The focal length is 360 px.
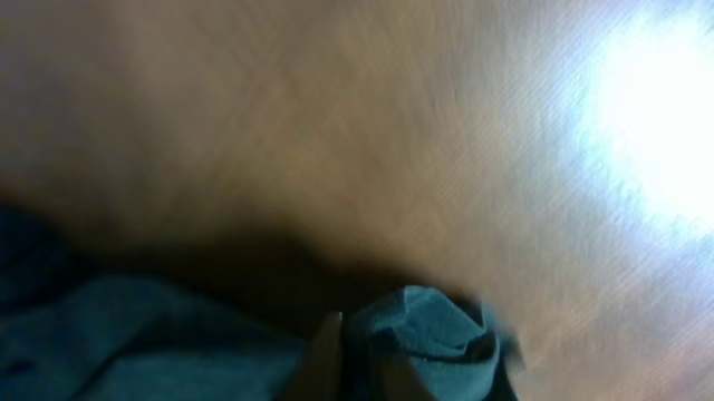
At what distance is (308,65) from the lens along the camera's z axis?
161mm

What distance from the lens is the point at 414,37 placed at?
0.154 meters

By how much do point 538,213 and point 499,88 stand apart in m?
0.062

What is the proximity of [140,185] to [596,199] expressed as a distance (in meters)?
0.223

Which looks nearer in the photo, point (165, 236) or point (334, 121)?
point (334, 121)

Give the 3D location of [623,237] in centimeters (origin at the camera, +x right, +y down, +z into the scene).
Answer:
(12.8, 1.8, 17.0)

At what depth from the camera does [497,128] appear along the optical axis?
16.1 cm

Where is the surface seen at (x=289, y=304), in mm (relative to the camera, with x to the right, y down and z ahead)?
(-35, 57, 196)

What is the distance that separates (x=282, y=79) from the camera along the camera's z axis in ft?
0.535

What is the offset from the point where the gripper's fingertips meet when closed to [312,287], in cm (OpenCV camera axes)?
(-2.1, 1.2, 9.7)

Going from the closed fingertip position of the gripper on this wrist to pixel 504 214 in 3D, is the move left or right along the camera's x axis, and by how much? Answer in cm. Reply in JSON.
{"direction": "right", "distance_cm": 7.2}

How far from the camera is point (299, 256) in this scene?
0.187 meters

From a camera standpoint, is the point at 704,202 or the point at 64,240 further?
the point at 64,240

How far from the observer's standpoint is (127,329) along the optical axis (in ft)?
0.587

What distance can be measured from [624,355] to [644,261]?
54 mm

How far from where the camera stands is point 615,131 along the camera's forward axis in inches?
6.20

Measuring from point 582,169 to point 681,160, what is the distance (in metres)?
0.041

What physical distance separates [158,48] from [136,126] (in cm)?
4.0

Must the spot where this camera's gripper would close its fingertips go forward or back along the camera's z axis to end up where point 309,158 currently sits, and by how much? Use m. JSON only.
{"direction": "forward", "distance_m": 0.078}

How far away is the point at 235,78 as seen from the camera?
0.165 m

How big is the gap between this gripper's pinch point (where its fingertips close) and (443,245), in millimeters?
96

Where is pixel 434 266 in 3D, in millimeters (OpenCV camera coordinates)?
(41, 34, 183)

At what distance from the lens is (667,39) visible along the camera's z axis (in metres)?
0.146

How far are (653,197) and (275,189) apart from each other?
17.6 centimetres
